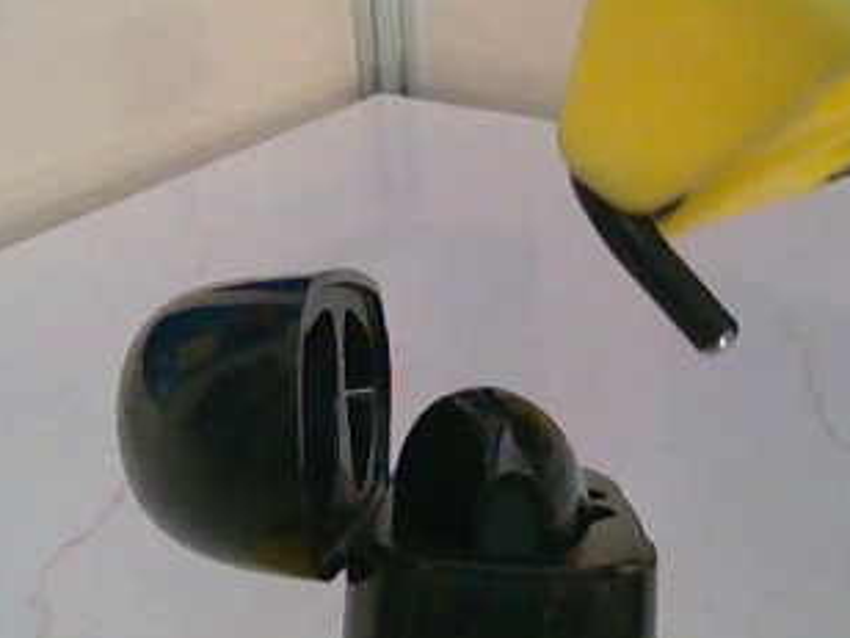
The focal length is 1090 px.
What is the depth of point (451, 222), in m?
0.57
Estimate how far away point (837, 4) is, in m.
0.10
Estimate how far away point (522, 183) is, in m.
0.61
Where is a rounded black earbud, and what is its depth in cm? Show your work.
Location: (252, 407)
Opposite edges: (255, 283), (255, 567)
Span in the image = 567 - 283 = 284 px
Actual span ≈ 1.9 cm
Depth = focal length * actual span / span in the image = 1090 * 1.9 / 284 = 7.3 cm
